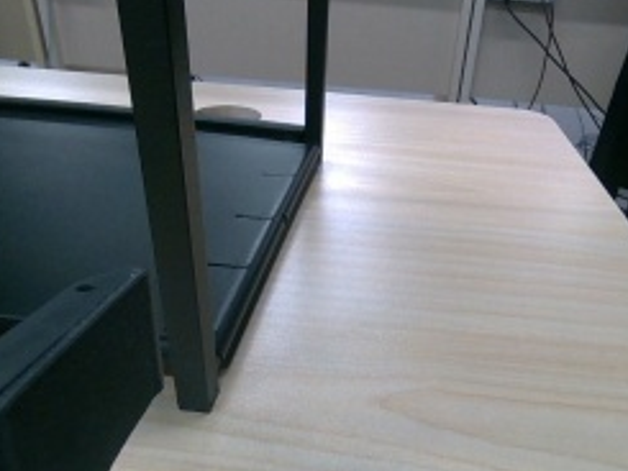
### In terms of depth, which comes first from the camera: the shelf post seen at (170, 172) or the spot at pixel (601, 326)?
shelf post seen at (170, 172)

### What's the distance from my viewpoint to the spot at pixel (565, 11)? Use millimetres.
845

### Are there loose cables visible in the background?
Yes, dark cables hang in the upper right.

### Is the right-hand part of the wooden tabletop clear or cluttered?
Clear

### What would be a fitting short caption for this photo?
Black metal frame on a light wood table

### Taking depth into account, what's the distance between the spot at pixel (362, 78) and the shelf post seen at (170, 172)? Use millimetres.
909

